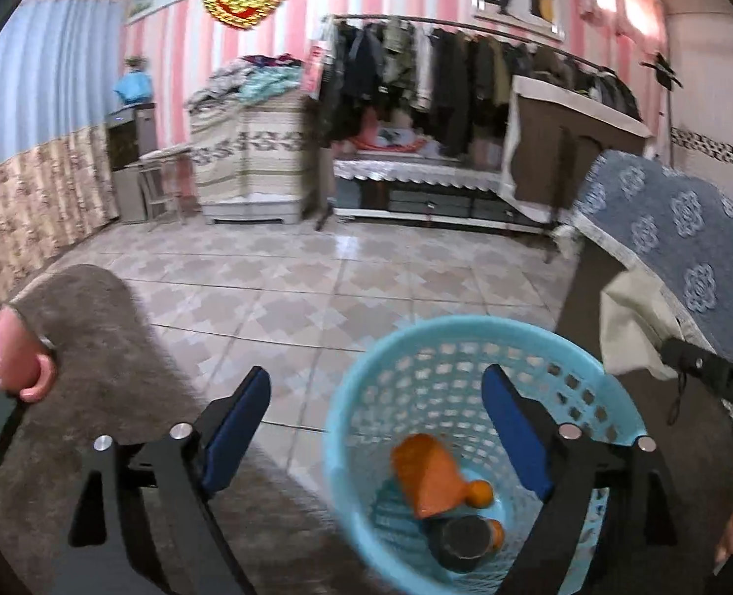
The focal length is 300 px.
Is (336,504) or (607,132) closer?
(336,504)

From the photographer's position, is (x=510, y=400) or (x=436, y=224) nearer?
(x=510, y=400)

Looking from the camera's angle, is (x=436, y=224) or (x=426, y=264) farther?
(x=436, y=224)

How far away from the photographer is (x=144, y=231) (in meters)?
1.863

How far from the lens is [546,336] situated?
250 millimetres

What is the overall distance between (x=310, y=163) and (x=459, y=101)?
99.0cm

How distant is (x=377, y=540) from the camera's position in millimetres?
114

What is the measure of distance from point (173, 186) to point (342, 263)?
175.8cm

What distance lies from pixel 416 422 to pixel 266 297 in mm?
989

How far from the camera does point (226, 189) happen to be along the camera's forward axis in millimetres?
1709

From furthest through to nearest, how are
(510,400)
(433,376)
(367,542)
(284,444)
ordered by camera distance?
(284,444) > (433,376) > (367,542) > (510,400)

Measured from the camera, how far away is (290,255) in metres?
1.502

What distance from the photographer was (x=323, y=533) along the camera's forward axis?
12.2 cm

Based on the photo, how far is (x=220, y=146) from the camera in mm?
1567

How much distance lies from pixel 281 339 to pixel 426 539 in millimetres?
804

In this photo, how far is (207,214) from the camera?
1.841 meters

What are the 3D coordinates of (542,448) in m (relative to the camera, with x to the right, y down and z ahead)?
(0.045, 0.040, 0.062)

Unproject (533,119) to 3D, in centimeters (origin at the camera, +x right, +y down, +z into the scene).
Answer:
(86.0, -91.6, 119.9)

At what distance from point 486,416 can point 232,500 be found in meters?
0.286

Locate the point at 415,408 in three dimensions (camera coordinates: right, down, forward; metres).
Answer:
(0.050, 0.116, 0.301)

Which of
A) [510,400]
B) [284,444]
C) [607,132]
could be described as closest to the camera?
[510,400]

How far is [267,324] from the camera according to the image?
1.047m

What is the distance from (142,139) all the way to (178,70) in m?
0.647
